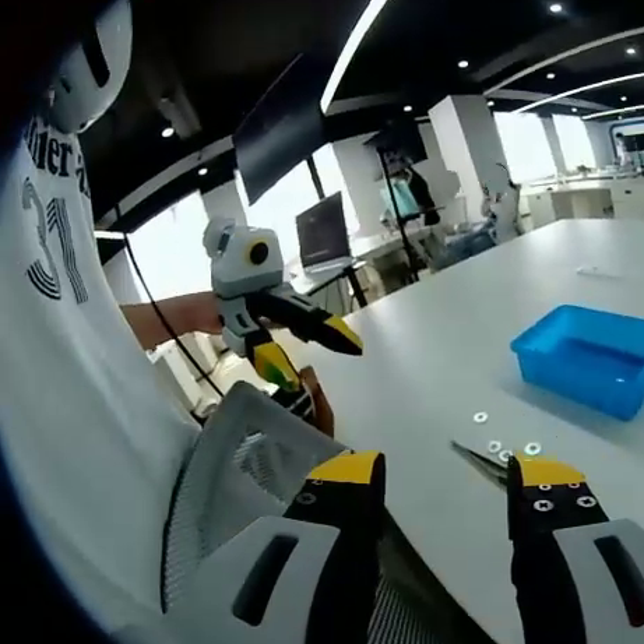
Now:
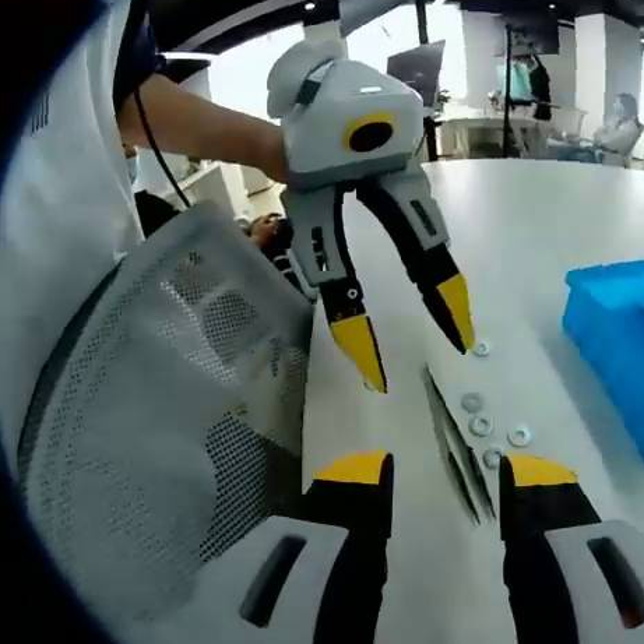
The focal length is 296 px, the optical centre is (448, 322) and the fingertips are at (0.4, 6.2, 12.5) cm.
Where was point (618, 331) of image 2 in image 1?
[561, 362]
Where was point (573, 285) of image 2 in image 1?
[517, 350]
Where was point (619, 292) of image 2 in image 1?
[550, 338]
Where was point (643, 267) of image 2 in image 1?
[559, 312]
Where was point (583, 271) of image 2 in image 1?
[520, 337]
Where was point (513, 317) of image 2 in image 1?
[488, 390]
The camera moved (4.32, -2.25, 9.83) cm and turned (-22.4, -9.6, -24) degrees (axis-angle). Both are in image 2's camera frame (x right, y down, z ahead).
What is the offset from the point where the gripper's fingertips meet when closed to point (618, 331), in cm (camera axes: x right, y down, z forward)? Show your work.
Same point in image 1: (561, 362)
Lens distortion: too large to triangulate
Depth by eye: about 17.5 cm
Right of the camera: about 11.3 cm
Down from the camera: about 0.6 cm
Offset = (right, down, depth) - fingertips = (11.3, 0.6, 17.5) - (0.4, 6.2, 12.5) = (10.9, -5.6, 5.0) cm
Between the fingers? no
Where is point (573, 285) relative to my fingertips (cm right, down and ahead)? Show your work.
Same point in image 1: (517, 350)
Lens distortion: too large to triangulate
Depth by eye: about 21.3 cm
Right of the camera: about 9.6 cm
Down from the camera: about -2.9 cm
Offset = (right, down, depth) - fingertips = (9.6, -2.9, 21.3) - (0.4, 6.2, 12.5) = (9.2, -9.1, 8.8) cm
Between the fingers? no
